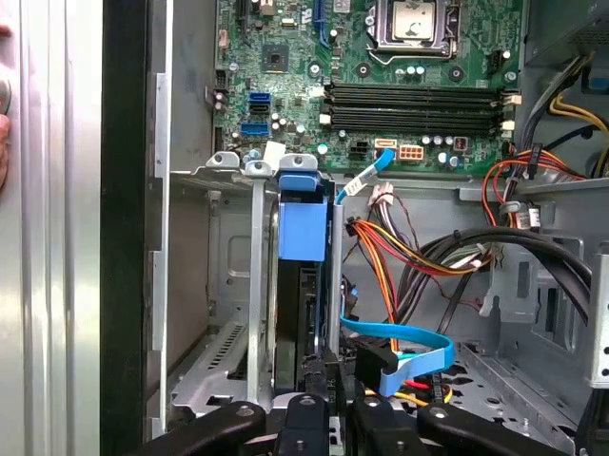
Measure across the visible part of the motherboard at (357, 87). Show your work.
True size: about 25.0 cm
Opposite edges: (214, 87), (518, 87)
Apparent size = 518 - 214 = 304 px
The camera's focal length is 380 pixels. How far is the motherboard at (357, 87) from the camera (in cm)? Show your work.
Distance = focal length * true size / apparent size = 380 * 25.0 / 304 = 31.2 cm
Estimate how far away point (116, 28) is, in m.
0.156
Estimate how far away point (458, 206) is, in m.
0.325
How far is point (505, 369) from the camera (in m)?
0.295
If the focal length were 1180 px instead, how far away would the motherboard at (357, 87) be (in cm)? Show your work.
Distance = focal length * true size / apparent size = 1180 * 25.0 / 304 = 97.0 cm
